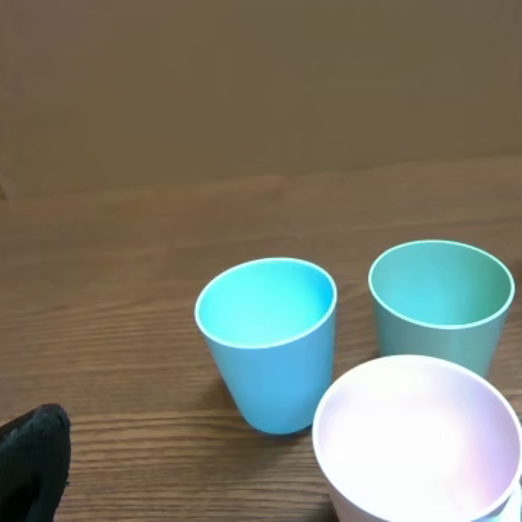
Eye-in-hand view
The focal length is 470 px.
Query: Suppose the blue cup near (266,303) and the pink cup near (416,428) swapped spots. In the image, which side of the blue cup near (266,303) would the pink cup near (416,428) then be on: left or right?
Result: left
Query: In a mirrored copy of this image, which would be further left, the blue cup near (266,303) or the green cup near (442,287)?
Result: the green cup
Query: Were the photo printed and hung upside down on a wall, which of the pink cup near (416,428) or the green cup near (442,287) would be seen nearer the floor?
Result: the green cup
